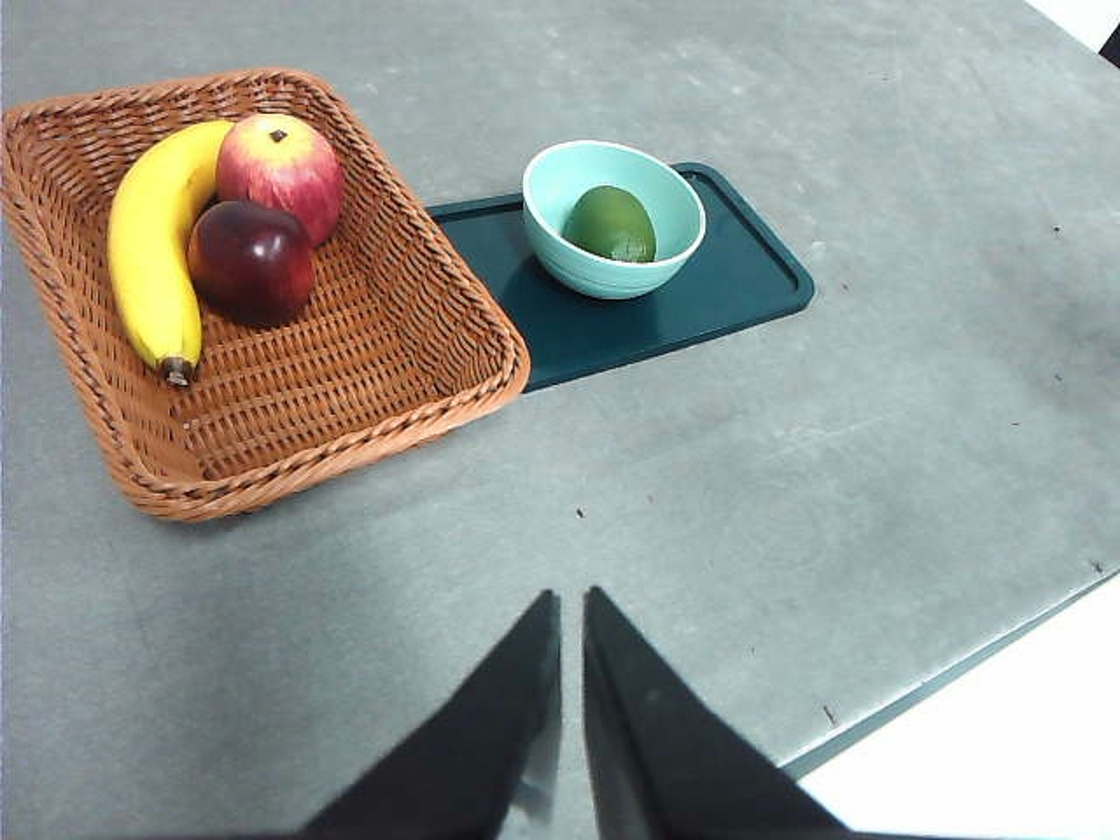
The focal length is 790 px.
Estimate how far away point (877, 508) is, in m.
0.48
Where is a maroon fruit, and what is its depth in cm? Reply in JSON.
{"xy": [252, 259], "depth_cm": 40.5}
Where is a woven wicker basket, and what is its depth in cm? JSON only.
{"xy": [413, 377], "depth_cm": 44.9}
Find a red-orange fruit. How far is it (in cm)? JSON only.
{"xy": [280, 170], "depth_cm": 43.1}
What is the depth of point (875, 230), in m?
0.65
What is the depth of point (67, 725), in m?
0.32
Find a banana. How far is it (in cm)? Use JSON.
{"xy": [147, 244], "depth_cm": 40.9}
